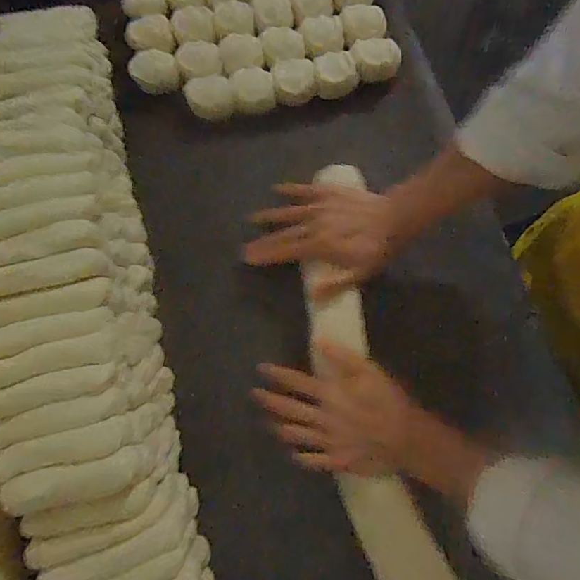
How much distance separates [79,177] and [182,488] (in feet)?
1.08

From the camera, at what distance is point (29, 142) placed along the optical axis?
0.43 metres

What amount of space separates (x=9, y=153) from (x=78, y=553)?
376 millimetres

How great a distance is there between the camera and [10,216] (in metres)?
0.40

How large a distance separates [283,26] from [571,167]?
1.302ft

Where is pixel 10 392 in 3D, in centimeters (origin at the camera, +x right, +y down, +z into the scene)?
(-24.0, 8.7, 38.2)

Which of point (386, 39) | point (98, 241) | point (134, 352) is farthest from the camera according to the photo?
point (386, 39)

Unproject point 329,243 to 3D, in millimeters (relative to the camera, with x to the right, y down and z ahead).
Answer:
(43, -53, 495)

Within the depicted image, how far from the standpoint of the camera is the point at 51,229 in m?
0.39

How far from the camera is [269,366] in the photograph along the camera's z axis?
51.3 centimetres

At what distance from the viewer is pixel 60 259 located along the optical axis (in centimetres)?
39.2

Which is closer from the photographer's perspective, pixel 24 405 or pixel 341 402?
pixel 24 405

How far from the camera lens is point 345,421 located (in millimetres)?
466

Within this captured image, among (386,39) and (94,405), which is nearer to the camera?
(94,405)

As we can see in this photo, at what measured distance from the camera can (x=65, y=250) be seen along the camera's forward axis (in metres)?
0.39

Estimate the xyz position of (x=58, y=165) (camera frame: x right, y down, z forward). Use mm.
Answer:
(-222, -121, 412)

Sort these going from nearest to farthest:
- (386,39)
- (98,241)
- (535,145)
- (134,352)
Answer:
(535,145) → (98,241) → (134,352) → (386,39)

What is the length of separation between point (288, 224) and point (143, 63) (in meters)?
0.29

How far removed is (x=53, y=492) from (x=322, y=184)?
40.0 cm

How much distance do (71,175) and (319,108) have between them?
368 millimetres

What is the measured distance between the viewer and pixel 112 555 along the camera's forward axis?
403 millimetres

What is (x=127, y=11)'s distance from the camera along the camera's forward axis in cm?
57.4

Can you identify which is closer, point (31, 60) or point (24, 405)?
point (24, 405)
